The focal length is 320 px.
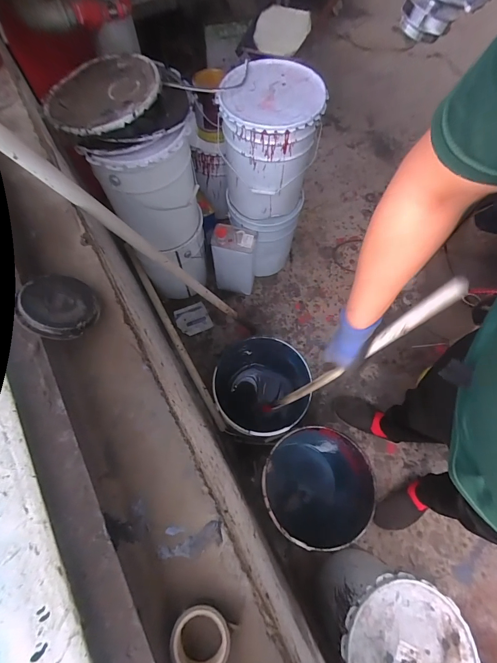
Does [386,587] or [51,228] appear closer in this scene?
[51,228]

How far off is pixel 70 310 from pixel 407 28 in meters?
0.724

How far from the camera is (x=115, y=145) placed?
76.2 cm

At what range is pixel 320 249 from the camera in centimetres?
156.4

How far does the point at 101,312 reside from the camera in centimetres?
39.5

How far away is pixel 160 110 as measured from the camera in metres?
0.800

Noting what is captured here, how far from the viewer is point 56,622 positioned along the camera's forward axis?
0.771 feet

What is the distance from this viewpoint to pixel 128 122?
2.474 feet

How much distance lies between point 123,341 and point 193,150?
3.749 feet

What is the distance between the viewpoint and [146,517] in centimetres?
32.4

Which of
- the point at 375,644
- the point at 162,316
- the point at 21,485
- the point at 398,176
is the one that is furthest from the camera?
the point at 162,316

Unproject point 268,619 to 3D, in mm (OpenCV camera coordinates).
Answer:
(18, 262, 295)

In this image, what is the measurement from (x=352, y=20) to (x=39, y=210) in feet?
8.463

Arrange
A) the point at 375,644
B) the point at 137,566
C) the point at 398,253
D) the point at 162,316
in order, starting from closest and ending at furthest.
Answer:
1. the point at 137,566
2. the point at 398,253
3. the point at 375,644
4. the point at 162,316

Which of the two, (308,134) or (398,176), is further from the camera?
(308,134)

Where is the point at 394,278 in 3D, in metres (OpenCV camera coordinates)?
(0.206, -0.074, 0.458)

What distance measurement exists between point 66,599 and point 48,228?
1.387 feet

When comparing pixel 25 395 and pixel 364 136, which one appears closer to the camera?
pixel 25 395

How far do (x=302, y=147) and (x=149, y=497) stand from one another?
93.3 centimetres

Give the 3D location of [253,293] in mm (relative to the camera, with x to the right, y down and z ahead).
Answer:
(22, -171, 1444)

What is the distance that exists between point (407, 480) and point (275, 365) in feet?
2.065

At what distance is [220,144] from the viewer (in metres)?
1.295

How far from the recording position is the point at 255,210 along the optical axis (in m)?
1.136
